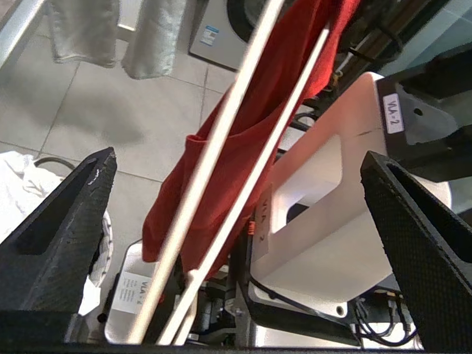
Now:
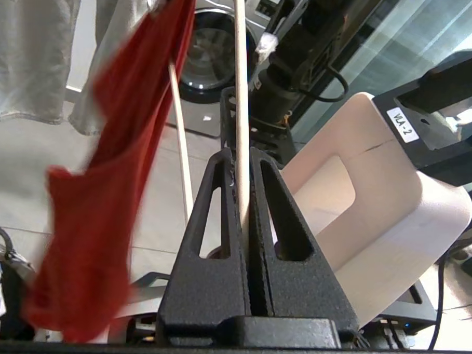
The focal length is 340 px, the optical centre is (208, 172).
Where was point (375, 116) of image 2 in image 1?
[373, 100]
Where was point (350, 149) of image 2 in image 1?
[348, 131]
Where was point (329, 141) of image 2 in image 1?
[335, 119]
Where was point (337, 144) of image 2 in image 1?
[339, 124]
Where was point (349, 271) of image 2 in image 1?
[326, 249]
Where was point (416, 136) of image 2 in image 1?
[400, 128]
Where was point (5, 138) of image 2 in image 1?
[86, 81]
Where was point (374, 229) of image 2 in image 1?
[346, 212]
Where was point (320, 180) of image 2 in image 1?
[325, 156]
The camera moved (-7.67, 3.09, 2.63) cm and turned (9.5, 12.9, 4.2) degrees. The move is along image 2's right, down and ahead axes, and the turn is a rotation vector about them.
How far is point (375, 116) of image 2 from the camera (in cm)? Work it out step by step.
In image 1: (373, 100)
Lens distortion: small
Corrected for the turn = (373, 100) rotated by (-9.5, -12.9, -4.2) degrees = (281, 153)
Disparity in x = 281 − 375 = -94 px
Pixels from centre = 281 − 208 = 73 px
Depth = (focal length × move right − pixels from centre × move ahead) / disparity = (340 × (-7.67) − 73 × 2.63) / (-94) = (-2607.8 − 191.99) / (-94) = -2799.79 / (-94) = 29.8 cm
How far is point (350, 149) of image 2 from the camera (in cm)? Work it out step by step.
In image 1: (348, 131)
Lens distortion: small
Corrected for the turn = (348, 131) rotated by (-9.5, -12.9, -4.2) degrees = (263, 182)
Disparity in x = 263 − 350 = -87 px
Pixels from centre = 263 − 208 = 55 px
Depth = (focal length × move right − pixels from centre × move ahead) / disparity = (340 × (-7.67) − 55 × 2.63) / (-87) = (-2607.8 − 144.65) / (-87) = -2752.45 / (-87) = 31.6 cm
